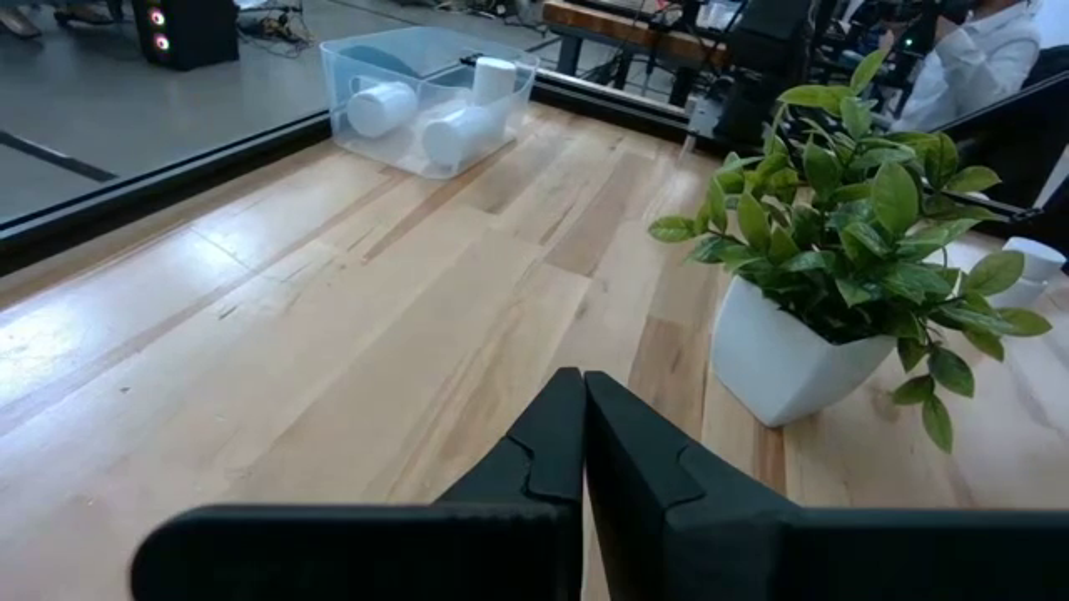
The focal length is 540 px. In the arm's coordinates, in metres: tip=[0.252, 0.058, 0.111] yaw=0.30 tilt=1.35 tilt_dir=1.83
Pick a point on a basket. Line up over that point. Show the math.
Basket: pixel (430, 101)
Going straight down, the gripper lands: below the picture
Offset right in the picture ≈ -0.099 m
Offset up in the picture ≈ 0.398 m
Picture right, in the arm's axes = (cos(yaw), sin(yaw)) = (cos(0.30), sin(0.30)) = (0.955, 0.296)
Picture up, in the arm's axes = (-sin(yaw), cos(yaw)) = (-0.296, 0.955)
Move = offset right * picture right + offset up * picture up = -0.099 * (0.955, 0.296) + 0.398 * (-0.296, 0.955) = (-0.212, 0.351) m
New position = tip + move = (0.252, 0.058) + (-0.212, 0.351) = (0.040, 0.409) m
Distance to move = sqrt((-0.212)^2 + 0.351^2) = 0.410 m
Lined up to begin with (within 0.02 m)? 0.410 >= 0.02, so no
